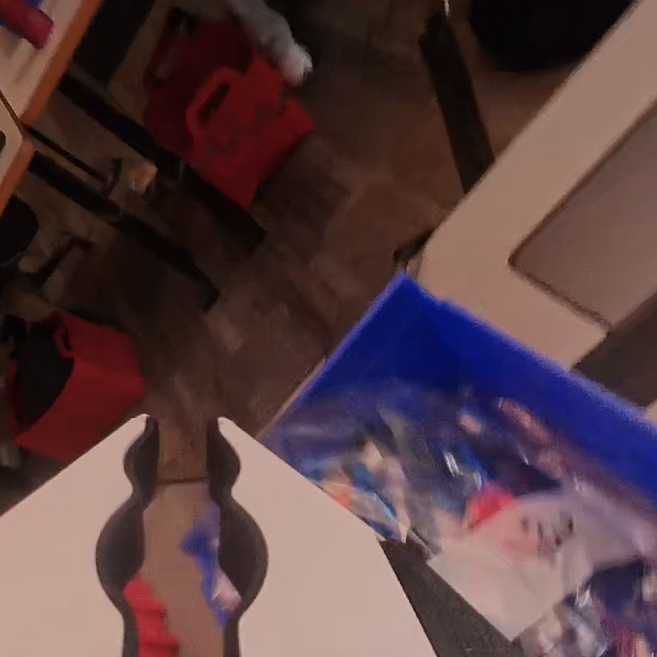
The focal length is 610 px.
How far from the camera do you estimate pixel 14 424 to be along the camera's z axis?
5.843 ft

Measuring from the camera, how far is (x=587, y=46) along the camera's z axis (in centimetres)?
145.5

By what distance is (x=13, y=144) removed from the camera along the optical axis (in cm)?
132.2

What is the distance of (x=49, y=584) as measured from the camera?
0.243 ft

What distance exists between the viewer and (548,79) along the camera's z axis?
4.939 ft

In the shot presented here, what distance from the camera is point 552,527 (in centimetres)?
27.2

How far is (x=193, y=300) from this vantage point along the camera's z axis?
76.11 inches
